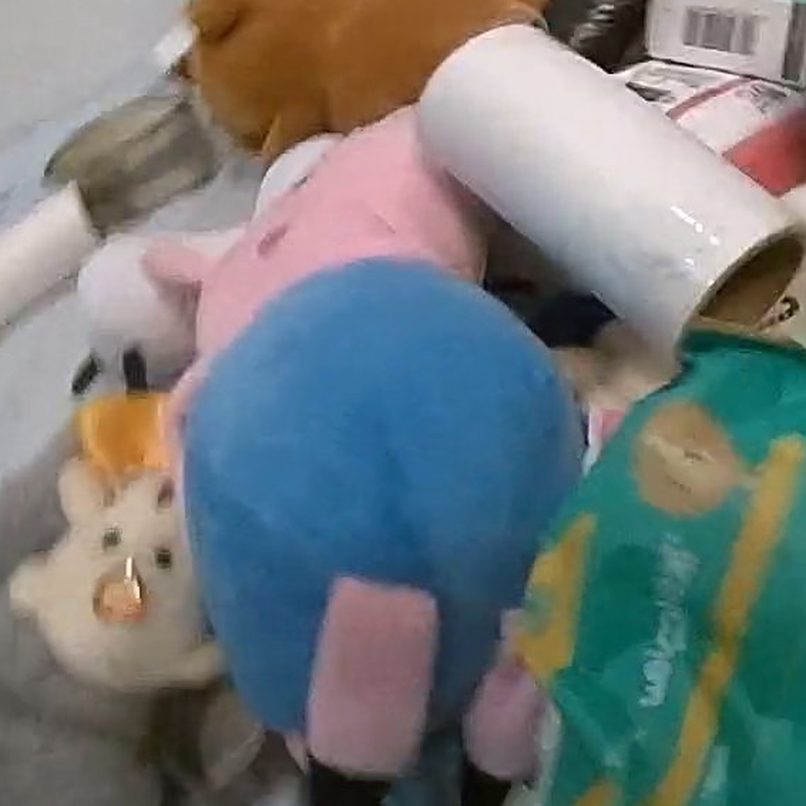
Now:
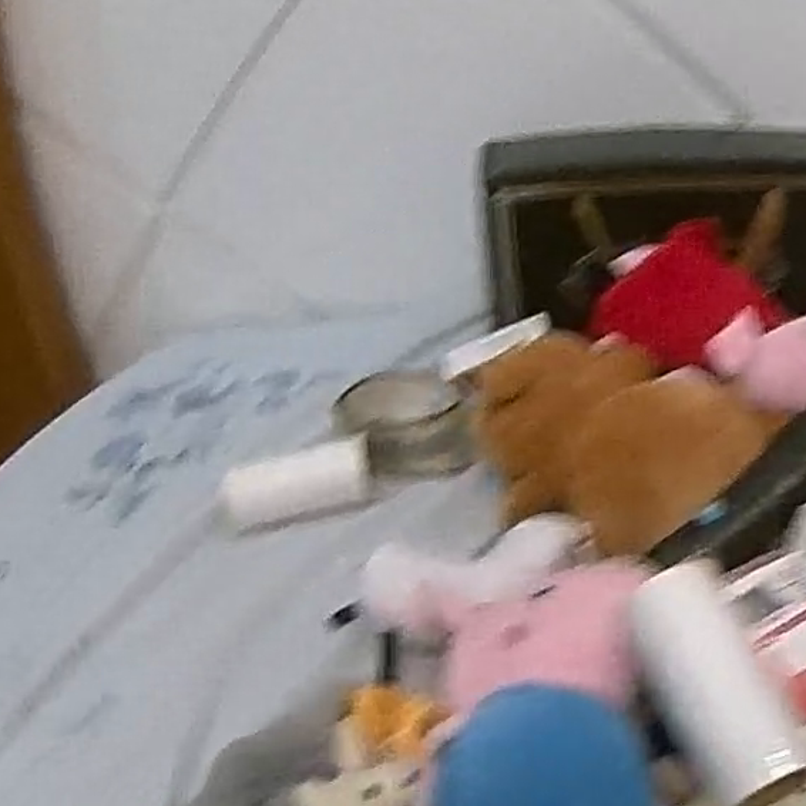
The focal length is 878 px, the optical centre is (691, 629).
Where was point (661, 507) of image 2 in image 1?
hidden
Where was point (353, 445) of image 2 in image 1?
[66, 195]
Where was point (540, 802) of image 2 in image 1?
[346, 407]
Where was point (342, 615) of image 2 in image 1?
[84, 375]
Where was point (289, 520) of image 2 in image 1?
[17, 315]
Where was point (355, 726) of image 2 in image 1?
[87, 467]
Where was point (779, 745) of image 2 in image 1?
[729, 209]
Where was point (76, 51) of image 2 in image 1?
out of view
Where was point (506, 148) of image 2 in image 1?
out of view
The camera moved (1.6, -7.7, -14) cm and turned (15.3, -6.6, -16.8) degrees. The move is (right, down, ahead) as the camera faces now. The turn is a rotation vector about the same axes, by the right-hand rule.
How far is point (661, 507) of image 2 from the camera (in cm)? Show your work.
Match in image 1: hidden, so can't triangulate
Depth by eye ≈ 45.4 cm
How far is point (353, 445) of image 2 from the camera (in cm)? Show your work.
Match in image 1: (66, 195)
Lens distortion: too large to triangulate
Depth by eye ≈ 53.6 cm
